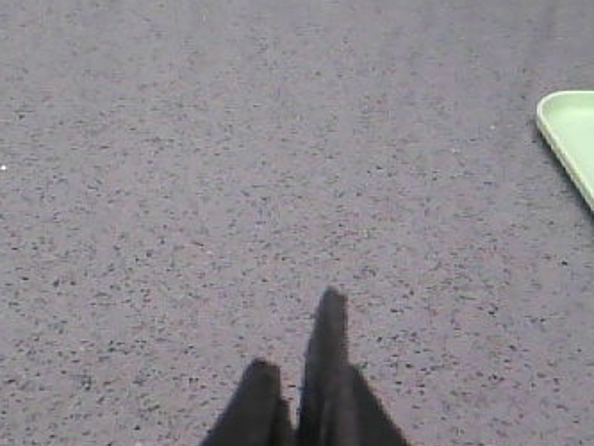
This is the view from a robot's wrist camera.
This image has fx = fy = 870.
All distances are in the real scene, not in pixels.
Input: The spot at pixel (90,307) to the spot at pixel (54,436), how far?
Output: The estimated distance from the spot at pixel (54,436) to the spot at pixel (90,307) is 7.0 centimetres.
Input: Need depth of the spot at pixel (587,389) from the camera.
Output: The depth of the spot at pixel (587,389) is 35.8 centimetres.
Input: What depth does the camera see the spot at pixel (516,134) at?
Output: The spot at pixel (516,134) has a depth from the camera of 52.8 centimetres.
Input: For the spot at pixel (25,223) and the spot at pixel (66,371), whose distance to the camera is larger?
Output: Of the spot at pixel (25,223) and the spot at pixel (66,371), the more remote from the camera is the spot at pixel (25,223).
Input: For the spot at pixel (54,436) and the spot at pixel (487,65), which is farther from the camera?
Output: Given the spot at pixel (54,436) and the spot at pixel (487,65), the farther one from the lens is the spot at pixel (487,65).
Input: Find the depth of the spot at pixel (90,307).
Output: The spot at pixel (90,307) lies at roughly 37.7 centimetres from the camera.
